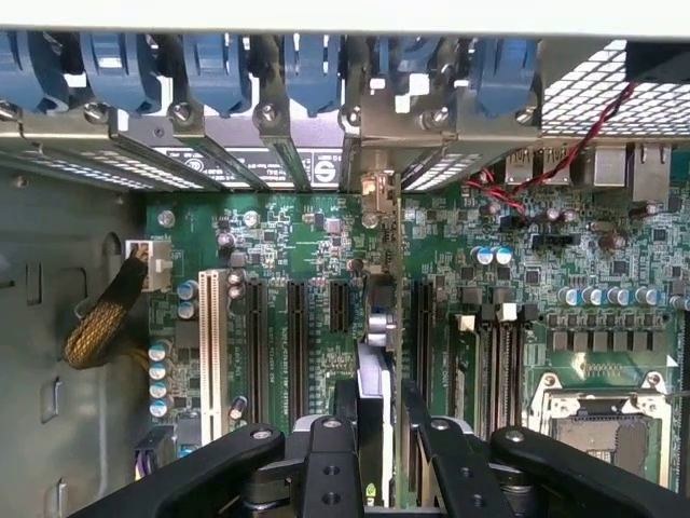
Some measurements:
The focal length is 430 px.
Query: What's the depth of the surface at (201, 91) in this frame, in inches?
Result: Roughly 3.5 inches.
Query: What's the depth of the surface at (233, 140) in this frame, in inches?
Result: Roughly 4.4 inches.
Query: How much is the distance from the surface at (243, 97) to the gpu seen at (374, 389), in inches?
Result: Roughly 3.5 inches.
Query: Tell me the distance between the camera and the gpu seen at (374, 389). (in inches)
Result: Roughly 5.2 inches.
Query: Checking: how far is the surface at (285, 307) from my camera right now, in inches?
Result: Roughly 8.3 inches.
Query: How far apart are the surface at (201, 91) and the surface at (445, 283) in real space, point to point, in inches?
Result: Roughly 6.1 inches.
